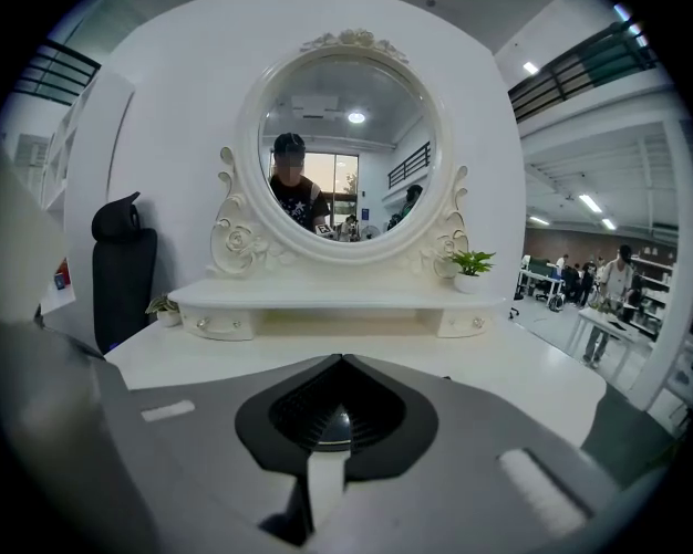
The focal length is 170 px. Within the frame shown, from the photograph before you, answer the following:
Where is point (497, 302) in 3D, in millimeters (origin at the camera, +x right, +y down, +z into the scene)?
(333, 57, 294)

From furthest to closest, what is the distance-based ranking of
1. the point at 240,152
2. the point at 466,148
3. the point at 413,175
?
the point at 413,175, the point at 466,148, the point at 240,152

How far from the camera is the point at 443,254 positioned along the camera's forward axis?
1.241 ft

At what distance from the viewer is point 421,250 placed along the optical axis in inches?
15.30

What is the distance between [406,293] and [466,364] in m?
0.180

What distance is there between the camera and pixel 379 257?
372 millimetres

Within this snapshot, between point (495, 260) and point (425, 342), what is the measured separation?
1.204 feet

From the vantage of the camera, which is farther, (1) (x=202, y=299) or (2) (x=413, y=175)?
(2) (x=413, y=175)

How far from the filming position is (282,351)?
27.4cm

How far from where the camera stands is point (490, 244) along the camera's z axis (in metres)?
0.403

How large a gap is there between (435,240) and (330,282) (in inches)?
10.90

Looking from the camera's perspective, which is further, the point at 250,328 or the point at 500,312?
the point at 500,312

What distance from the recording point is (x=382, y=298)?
311 mm

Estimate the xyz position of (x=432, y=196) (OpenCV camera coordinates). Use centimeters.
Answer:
(20.9, -19.6, 35.8)

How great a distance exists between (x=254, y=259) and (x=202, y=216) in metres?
0.261

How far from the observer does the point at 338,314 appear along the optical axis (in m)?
0.401

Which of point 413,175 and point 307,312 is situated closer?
point 307,312

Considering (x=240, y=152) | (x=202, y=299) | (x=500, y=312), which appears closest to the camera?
(x=202, y=299)

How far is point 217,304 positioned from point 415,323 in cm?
42.3

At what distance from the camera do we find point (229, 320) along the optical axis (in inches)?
10.48

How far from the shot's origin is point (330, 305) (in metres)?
0.281

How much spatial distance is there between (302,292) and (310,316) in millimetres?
99

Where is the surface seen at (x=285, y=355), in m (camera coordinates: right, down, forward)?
(-0.105, 0.135, 0.263)
